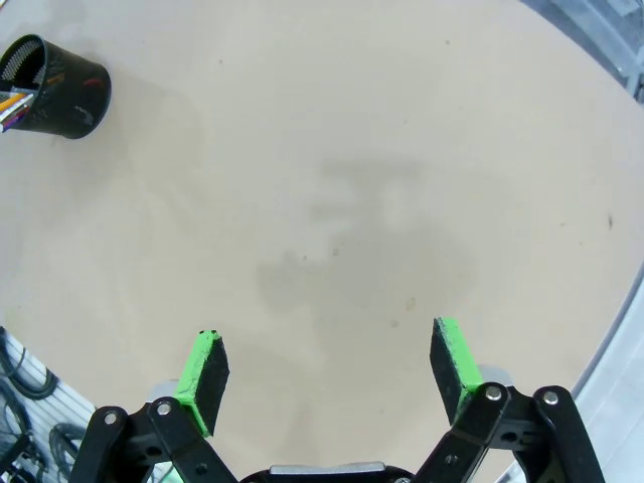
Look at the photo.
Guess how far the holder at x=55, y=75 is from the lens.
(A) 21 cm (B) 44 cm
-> A
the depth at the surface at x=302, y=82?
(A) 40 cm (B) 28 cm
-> B
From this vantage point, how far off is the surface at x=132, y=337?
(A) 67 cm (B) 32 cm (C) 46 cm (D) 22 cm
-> B
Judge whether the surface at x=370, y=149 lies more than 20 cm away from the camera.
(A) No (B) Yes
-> B
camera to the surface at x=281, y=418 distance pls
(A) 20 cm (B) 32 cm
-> B
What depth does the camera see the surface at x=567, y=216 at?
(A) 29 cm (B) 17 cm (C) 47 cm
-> A
